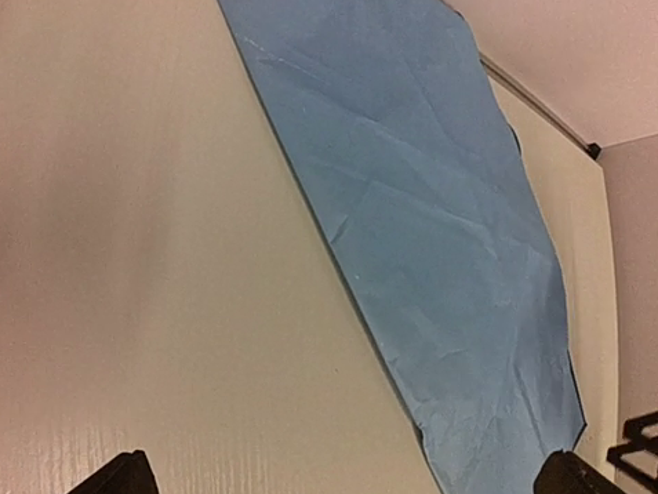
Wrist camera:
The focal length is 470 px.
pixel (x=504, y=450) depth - 38.1 cm
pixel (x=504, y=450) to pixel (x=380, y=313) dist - 20.4 cm
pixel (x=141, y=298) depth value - 20.8 cm
